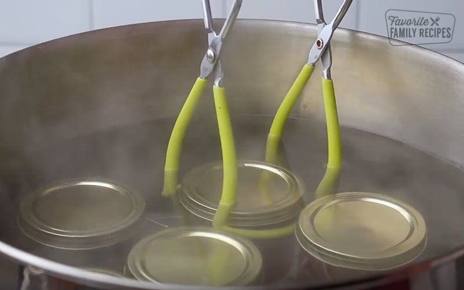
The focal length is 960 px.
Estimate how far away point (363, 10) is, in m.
0.671
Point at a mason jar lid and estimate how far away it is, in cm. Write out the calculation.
Position in the image: (195, 258)
Edge pixels: (129, 256), (261, 260)
Apparent size = √((261 − 129)² + (260 − 256)²) = 132 px
Actual size ≈ 7.2 cm
Distance from the camera = focal length × actual size ÷ apparent size = 960 × 7.2 ÷ 132 = 52.4 cm
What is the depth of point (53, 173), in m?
0.616
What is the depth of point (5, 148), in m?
0.610
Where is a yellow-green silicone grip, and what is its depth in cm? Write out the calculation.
Position in the image: (225, 155)
Edge pixels: (223, 88), (225, 221)
Apparent size = √((225 − 223)² + (221 − 88)²) = 133 px
Actual size ≈ 7.8 cm
Distance from the camera = focal length × actual size ÷ apparent size = 960 × 7.8 ÷ 133 = 56.3 cm
